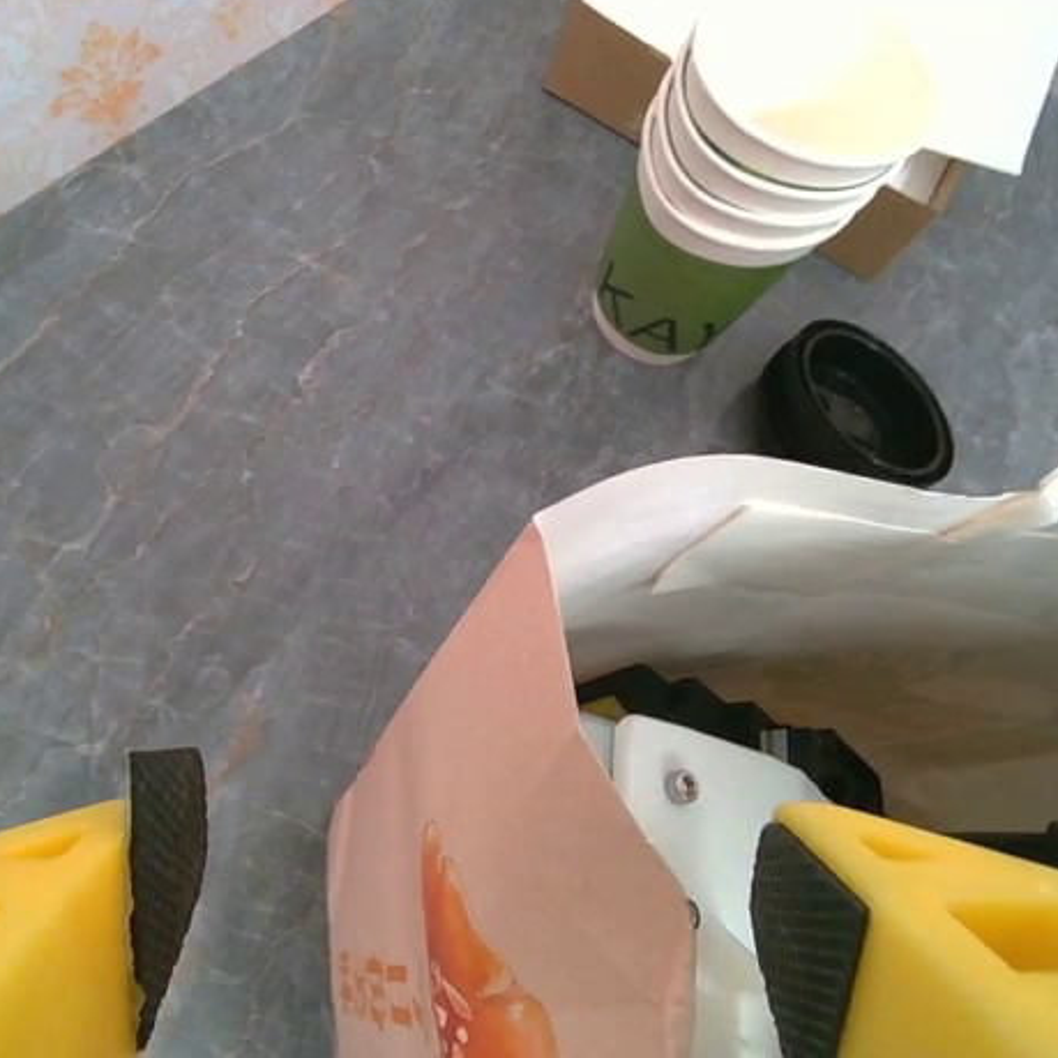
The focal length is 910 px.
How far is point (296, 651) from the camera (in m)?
0.362
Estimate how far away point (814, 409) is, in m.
0.386
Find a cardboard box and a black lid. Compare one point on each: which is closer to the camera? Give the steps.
Cardboard box: at (602, 67), depth ≈ 45.6 cm
Black lid: at (828, 429), depth ≈ 38.4 cm
Comparison: 38.4 < 45.6
Answer: black lid
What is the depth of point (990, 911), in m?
0.071
